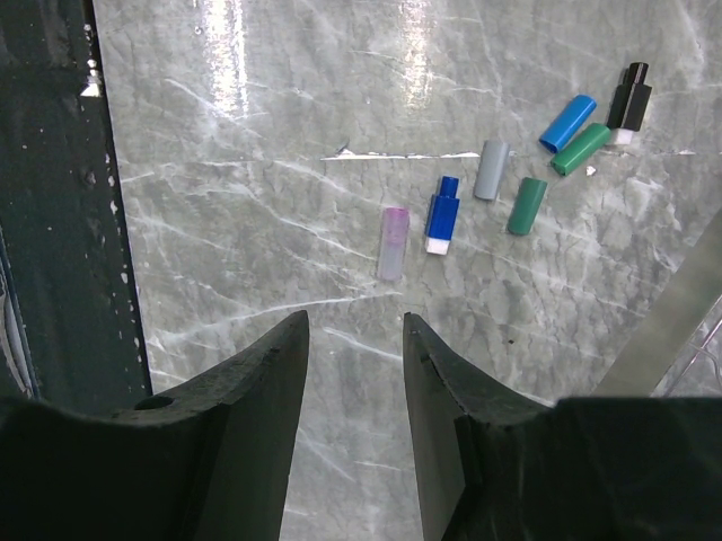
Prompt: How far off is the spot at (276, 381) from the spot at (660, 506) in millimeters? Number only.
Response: 85

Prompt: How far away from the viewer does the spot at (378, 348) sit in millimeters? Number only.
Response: 264

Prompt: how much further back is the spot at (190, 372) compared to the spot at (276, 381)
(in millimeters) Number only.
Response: 156

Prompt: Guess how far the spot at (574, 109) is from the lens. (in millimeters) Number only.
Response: 229

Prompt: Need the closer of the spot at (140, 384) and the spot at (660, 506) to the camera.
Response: spot at (660, 506)

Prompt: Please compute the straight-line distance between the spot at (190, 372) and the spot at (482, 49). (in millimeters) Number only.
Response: 241

